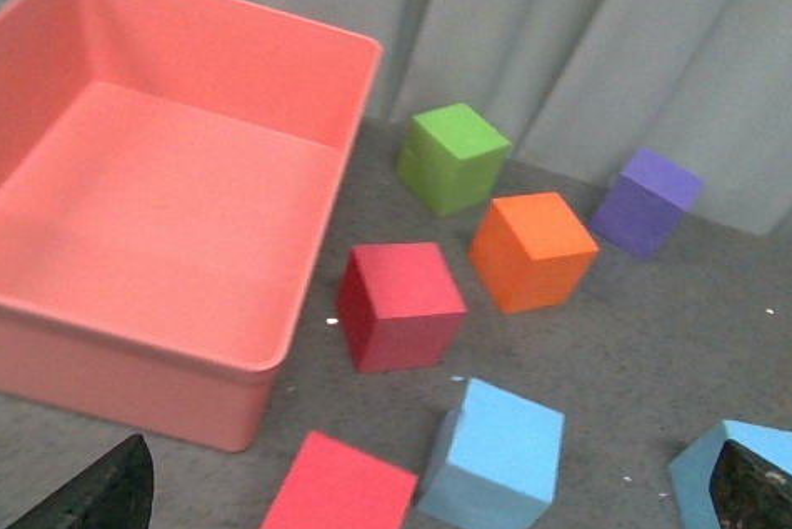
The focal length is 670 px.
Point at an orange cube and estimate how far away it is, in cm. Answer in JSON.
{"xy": [534, 249], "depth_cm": 46.8}
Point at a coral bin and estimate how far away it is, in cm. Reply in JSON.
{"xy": [82, 216], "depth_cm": 47.4}
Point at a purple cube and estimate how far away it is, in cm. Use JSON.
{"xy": [652, 194], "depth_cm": 55.3}
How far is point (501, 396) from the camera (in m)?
0.376
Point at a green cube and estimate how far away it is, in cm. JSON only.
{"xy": [452, 157], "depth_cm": 52.8}
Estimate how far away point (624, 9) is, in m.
0.520
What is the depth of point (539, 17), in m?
0.563
